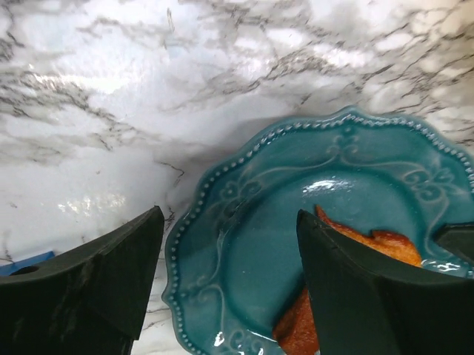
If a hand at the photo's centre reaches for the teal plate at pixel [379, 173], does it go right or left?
Right
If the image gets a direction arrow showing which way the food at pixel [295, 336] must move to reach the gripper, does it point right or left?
Left
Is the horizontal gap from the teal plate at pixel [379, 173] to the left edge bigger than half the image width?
Yes
